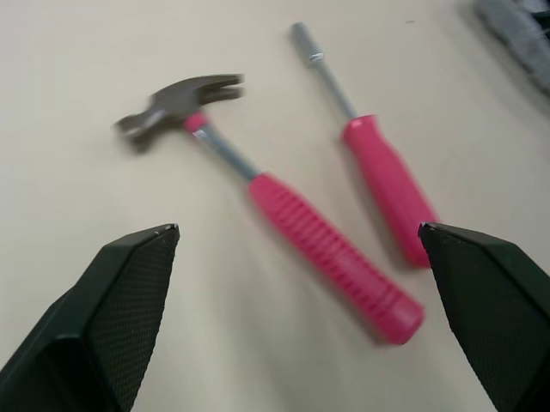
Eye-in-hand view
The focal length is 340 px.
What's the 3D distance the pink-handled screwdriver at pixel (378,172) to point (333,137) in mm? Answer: 35 mm
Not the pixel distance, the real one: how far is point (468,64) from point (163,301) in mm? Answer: 234 mm
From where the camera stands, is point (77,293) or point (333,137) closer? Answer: point (77,293)
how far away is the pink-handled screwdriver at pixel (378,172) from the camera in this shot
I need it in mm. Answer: 179 mm
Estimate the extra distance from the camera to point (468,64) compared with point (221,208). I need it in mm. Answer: 42 mm
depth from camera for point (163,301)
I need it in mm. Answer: 90 mm
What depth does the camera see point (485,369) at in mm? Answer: 72 mm
